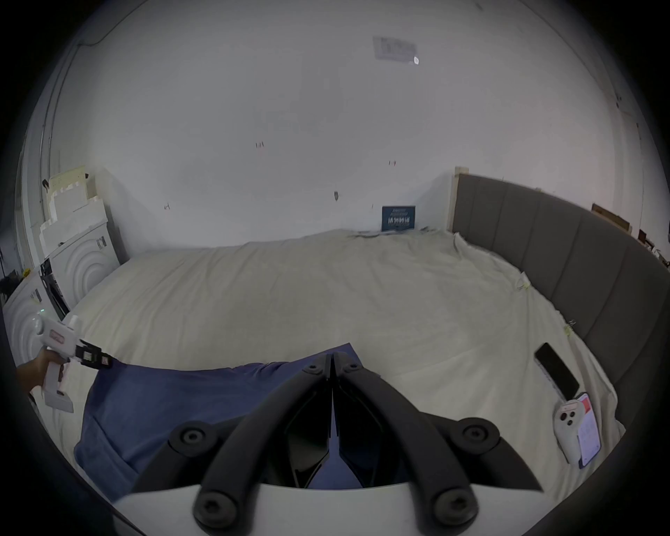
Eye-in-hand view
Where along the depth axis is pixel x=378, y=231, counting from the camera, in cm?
98.9 cm
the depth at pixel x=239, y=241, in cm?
97.4 cm
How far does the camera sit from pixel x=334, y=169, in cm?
84.2 cm
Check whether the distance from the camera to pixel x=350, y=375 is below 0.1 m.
yes
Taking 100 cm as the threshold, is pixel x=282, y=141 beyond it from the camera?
no
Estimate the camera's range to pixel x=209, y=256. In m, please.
0.790 m
